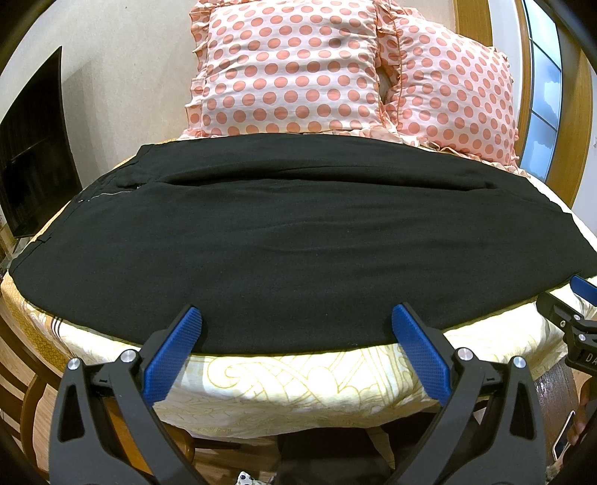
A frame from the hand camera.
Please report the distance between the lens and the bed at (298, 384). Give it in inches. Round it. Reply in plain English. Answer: Relative to the camera, the bed at (298, 384) sits at a depth of 3 inches.
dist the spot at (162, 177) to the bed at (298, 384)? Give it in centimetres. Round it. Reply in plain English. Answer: The bed at (298, 384) lies at a distance from the spot at (162, 177) of about 26 centimetres.
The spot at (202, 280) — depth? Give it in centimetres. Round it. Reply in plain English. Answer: The spot at (202, 280) sits 12 centimetres from the camera.
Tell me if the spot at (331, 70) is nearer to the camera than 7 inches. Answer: no
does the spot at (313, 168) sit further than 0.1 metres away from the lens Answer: yes
